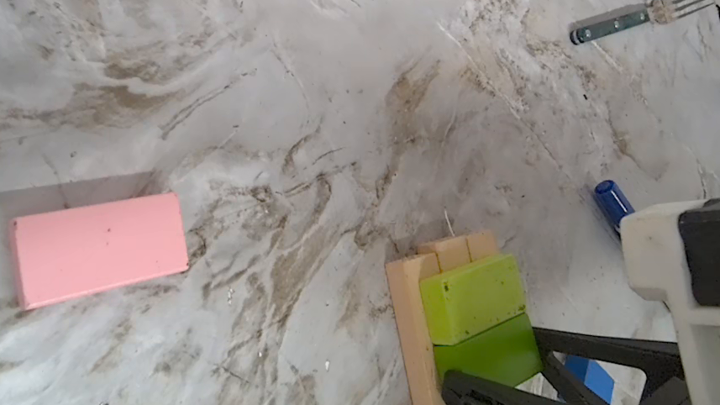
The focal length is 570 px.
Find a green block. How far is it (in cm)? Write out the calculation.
Pixel: (474, 297)
Edges: (461, 267), (484, 330)
Span in the image = sqrt((484 - 461)^2 + (330 - 267)^2) = 67 px
Real span ≈ 3.2 cm
Depth = focal length * real span / span in the image = 570 * 3.2 / 67 = 27.2 cm
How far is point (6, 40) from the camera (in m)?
0.216
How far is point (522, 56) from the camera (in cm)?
39.7
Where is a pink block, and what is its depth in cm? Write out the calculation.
Pixel: (87, 249)
Edges: (17, 264), (184, 237)
Span in the image = sqrt((184 - 17)^2 + (264 - 237)^2) = 169 px
Real span ≈ 5.9 cm
Depth = focal length * real span / span in the image = 570 * 5.9 / 169 = 19.9 cm
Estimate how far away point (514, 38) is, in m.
0.396
